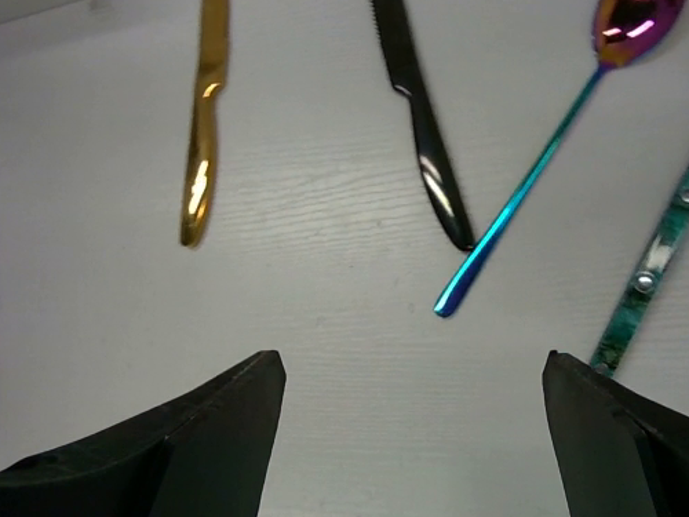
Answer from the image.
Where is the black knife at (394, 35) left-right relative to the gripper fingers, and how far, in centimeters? Probably 1.0 centimeters to the left.
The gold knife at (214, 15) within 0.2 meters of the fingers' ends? nope
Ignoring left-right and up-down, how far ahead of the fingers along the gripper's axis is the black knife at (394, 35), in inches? About 8.9 inches.
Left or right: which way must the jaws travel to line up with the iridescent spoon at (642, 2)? It's right for the iridescent spoon at (642, 2).
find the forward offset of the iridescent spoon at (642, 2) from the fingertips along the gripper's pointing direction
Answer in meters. 0.188 meters from the fingertips.
